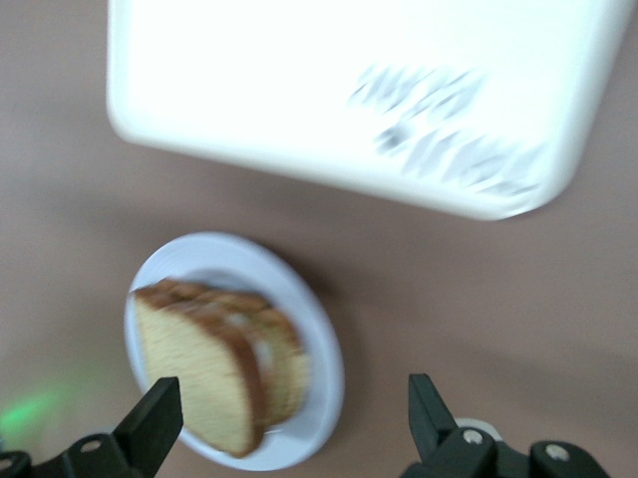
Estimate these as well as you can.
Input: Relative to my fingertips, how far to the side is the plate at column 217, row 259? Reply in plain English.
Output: Probably 73 millimeters left.
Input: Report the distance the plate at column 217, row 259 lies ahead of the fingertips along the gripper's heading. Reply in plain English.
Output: Looks like 161 millimeters.
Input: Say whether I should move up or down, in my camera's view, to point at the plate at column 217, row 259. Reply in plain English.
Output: The answer is up.
